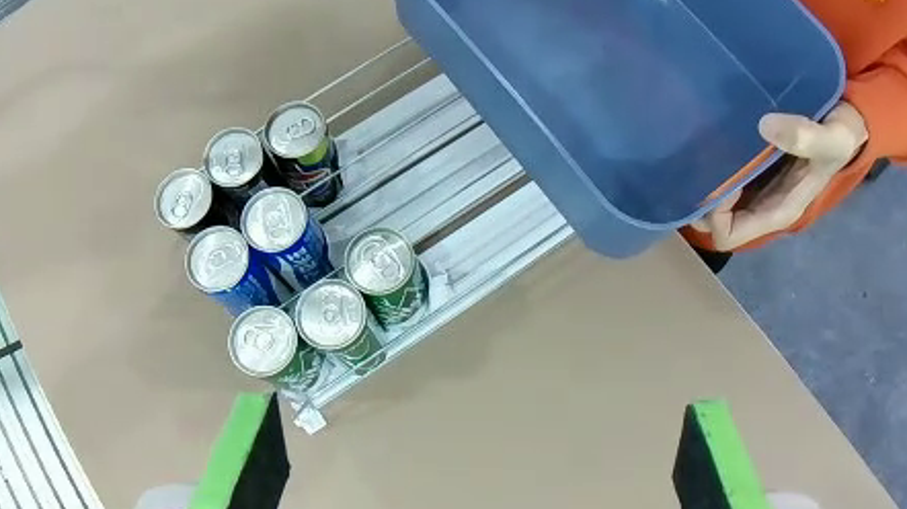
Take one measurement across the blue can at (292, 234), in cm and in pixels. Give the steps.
True size ≈ 4.8 cm
Opposite edges: (263, 256), (314, 218)
Apparent size = √((314 - 263)² + (256 - 218)²) = 64 px
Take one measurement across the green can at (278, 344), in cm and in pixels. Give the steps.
True size ≈ 4.8 cm
Opposite edges: (262, 378), (291, 319)
Apparent size = √((291 - 262)² + (378 - 319)²) = 66 px
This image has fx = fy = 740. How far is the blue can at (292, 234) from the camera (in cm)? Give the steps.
Distance = focal length · true size / apparent size = 740 · 4.8 / 64 = 55.5 cm
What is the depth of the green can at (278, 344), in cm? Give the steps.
Distance = focal length · true size / apparent size = 740 · 4.8 / 66 = 53.8 cm
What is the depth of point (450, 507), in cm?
60.0
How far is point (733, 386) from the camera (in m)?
0.63
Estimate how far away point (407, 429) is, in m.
0.62
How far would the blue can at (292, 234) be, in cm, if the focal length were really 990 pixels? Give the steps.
Distance = focal length · true size / apparent size = 990 · 4.8 / 64 = 74.2 cm
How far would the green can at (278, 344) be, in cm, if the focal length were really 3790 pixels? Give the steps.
Distance = focal length · true size / apparent size = 3790 · 4.8 / 66 = 275.6 cm
